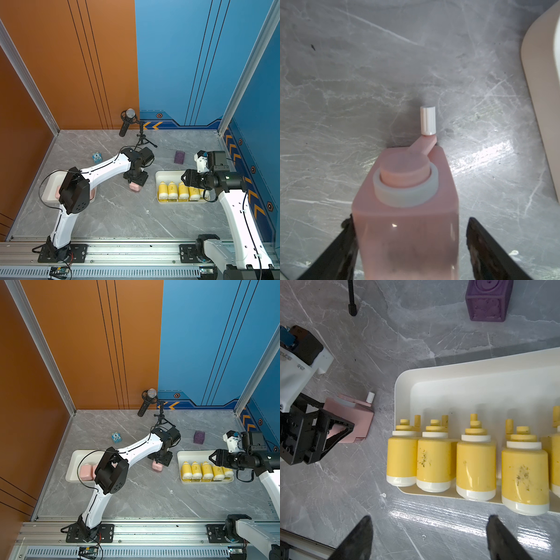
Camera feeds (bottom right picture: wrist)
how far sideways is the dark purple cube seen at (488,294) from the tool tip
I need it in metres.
Right 0.077 metres
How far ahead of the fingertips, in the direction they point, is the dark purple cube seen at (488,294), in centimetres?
Around 23.0 centimetres
